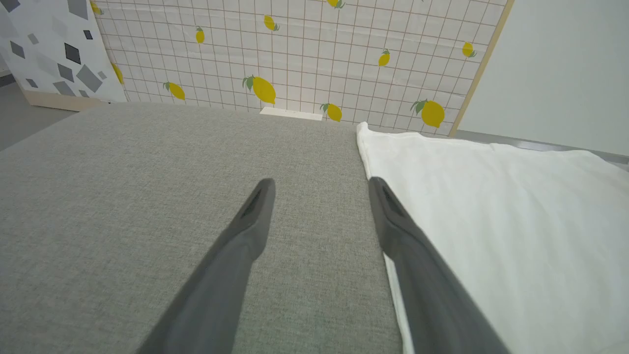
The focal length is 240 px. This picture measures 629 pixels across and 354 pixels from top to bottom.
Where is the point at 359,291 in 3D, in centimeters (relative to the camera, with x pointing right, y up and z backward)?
(3.0, -8.0, -15.5)

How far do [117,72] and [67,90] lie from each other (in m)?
0.34

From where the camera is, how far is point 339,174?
248mm

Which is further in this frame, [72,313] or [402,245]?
[72,313]

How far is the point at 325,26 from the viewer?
713mm

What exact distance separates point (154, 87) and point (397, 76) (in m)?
0.90

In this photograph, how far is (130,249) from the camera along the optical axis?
6.57 inches

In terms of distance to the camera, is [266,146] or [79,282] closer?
[79,282]

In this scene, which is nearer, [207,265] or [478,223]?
[207,265]

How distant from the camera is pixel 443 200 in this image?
9.00 inches

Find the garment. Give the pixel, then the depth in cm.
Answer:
[501, 205], 22.9 cm

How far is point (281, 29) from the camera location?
73.4 centimetres

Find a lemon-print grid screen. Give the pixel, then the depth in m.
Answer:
[295, 54], 0.772 m

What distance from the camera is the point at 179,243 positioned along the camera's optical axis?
0.571 feet

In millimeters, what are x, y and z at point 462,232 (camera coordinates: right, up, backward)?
(125, -53, -198)

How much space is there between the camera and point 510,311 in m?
0.15

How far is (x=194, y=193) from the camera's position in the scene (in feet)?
0.70

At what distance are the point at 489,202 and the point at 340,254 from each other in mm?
166

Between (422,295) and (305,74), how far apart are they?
823mm
